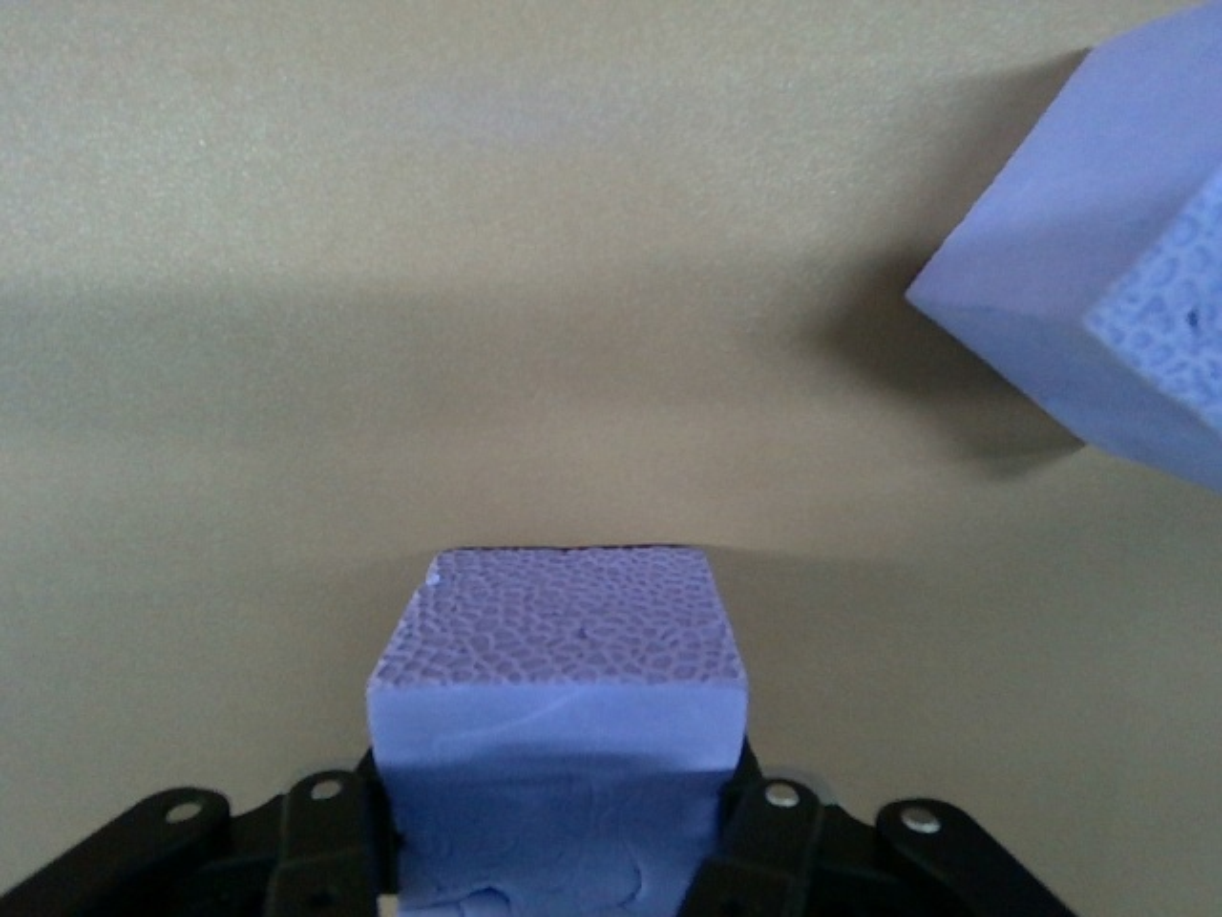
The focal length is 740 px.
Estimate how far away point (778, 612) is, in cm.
17.3
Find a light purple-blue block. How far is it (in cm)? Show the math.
Location: (558, 692)
Edge pixels: (371, 731), (743, 731)
Span in the image = 743 − 371 = 372 px
Actual span ≈ 5.8 cm
Distance from the camera = focal length × actual span ÷ span in the image = 740 × 5.8 ÷ 372 = 11.5 cm
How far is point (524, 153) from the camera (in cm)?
14.2
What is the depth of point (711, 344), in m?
0.15
